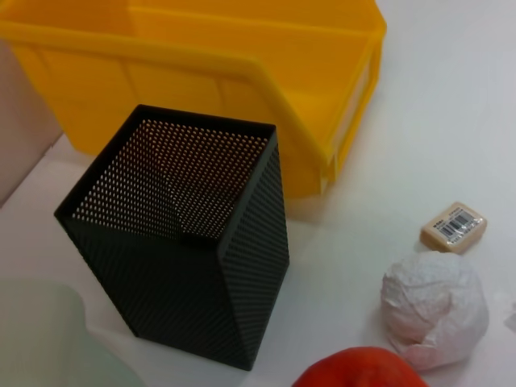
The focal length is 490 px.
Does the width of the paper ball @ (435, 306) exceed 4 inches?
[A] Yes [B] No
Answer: [B]
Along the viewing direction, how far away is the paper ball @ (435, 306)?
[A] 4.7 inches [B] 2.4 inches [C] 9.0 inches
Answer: [C]
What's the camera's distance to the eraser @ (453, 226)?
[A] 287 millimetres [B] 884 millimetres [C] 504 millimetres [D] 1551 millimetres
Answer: [A]
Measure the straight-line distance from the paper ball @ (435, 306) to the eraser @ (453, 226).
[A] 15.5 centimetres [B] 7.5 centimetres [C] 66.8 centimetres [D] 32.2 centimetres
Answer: [B]
